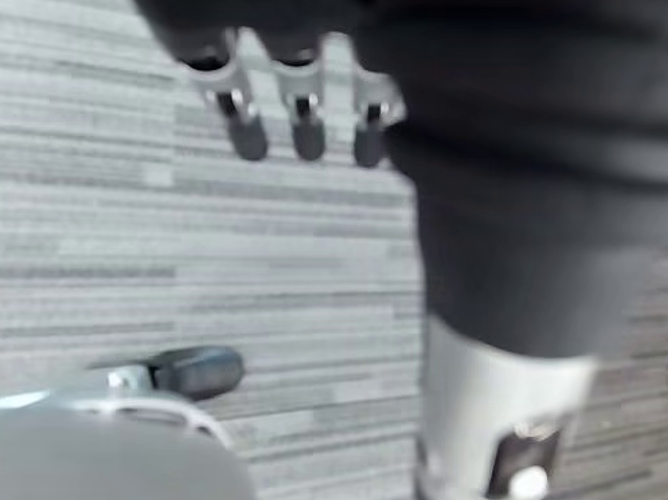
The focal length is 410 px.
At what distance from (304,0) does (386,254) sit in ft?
2.162

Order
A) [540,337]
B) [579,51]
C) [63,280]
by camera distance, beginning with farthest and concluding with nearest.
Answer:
[63,280]
[540,337]
[579,51]

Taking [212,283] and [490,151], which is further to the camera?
[212,283]

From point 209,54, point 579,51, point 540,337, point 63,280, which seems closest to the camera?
point 579,51

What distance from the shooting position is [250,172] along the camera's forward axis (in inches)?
26.89

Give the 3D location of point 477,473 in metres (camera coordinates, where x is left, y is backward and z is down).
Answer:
(-0.029, -0.084, 0.045)

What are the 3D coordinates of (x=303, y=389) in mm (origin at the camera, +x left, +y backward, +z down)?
(47, -653, 213)

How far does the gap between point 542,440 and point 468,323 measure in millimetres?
31

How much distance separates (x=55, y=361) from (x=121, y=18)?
20.67 inches

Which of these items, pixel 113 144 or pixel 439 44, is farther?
pixel 113 144

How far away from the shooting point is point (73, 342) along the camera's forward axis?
23.80 inches

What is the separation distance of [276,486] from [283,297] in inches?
10.76

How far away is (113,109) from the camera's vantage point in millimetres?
655

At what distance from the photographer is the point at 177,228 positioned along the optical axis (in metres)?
0.649

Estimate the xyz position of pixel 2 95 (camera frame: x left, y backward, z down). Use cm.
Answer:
(47.4, -62.6, -22.3)

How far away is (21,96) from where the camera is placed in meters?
0.631

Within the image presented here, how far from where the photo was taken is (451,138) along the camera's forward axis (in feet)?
0.191

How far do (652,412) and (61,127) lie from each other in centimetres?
119.4

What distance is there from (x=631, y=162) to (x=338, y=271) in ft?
2.111

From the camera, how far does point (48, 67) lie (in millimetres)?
644

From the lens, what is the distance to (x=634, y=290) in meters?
0.065

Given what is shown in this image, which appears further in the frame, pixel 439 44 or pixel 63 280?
pixel 63 280

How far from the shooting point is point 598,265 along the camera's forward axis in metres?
0.058
